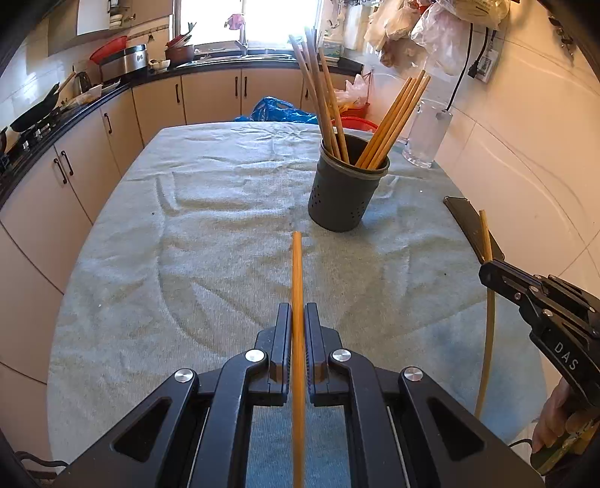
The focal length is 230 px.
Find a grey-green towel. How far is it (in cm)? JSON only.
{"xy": [225, 225], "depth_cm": 27.7}
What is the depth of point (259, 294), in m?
0.227
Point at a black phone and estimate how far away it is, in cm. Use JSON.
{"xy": [473, 229], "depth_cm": 33.5}
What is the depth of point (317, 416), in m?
0.159
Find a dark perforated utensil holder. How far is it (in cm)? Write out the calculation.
Pixel: (347, 195)
Edges: (313, 182), (371, 197)
Size in pixels = √((371 − 313)² + (197 − 182)²) = 60 px
Actual size ≈ 7.0 cm
Depth = focal length × actual size / size in pixels = 230 × 7.0 / 60 = 26.8 cm
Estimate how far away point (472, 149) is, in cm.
47.2
